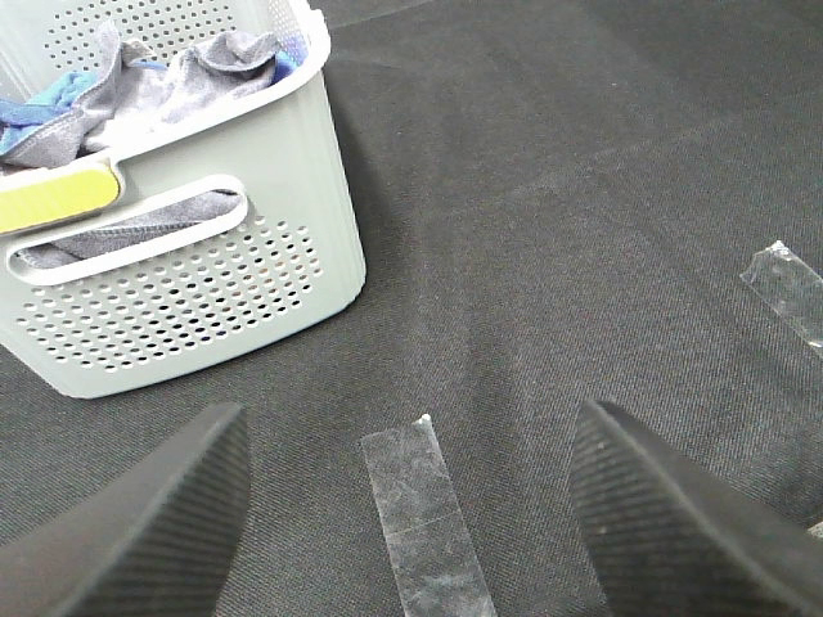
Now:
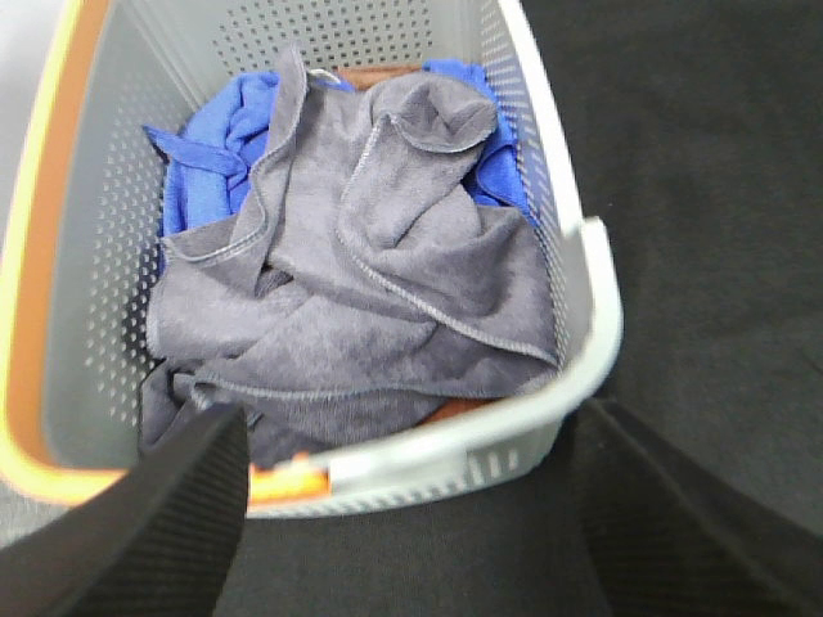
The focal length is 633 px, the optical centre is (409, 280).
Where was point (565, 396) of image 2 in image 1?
[285, 86]
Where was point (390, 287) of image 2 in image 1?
hidden
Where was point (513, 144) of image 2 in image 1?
hidden
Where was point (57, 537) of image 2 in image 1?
on the gripper
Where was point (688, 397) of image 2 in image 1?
[469, 237]
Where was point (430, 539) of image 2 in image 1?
[261, 378]
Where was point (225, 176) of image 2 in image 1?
hidden
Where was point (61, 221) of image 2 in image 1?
out of view
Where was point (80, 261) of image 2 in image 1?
out of view
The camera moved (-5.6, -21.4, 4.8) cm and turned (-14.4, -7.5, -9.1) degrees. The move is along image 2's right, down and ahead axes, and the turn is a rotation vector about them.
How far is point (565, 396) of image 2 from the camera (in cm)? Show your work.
Match in image 1: (285, 86)
Lens distortion: small
Corrected for the turn = (285, 86) rotated by (14.4, 7.5, 9.1) degrees = (409, -115)
Disparity in y = -115 - 396 = -511 px
Pixels from centre = -115 - 280 = -395 px
Depth = (focal length · move down - pixels from centre · move ahead) / disparity = (633 · (-21.4) - (-395) · 4.8) / (-511) = (-13546.2 - (-1896)) / (-511) = -11650.2 / (-511) = 22.8 cm
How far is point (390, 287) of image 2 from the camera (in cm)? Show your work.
Match in image 1: hidden, so can't triangulate
Depth by eye ≈ 36.7 cm
